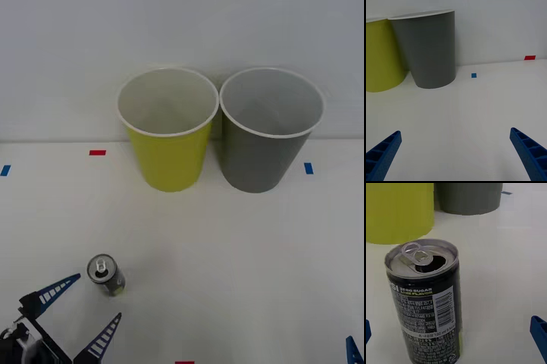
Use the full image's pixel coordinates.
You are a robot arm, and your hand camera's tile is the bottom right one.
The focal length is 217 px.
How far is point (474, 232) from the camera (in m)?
0.427
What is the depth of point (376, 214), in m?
0.372
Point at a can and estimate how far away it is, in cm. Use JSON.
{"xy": [428, 305], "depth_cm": 14.4}
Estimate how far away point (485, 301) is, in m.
0.254
